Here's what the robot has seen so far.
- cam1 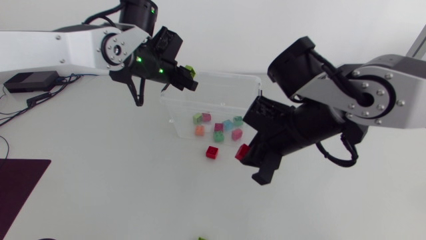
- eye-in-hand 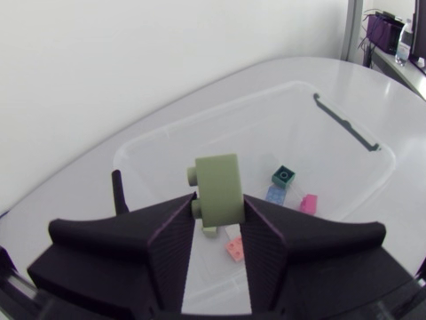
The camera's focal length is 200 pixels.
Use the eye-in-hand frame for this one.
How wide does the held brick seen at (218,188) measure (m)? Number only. 0.020
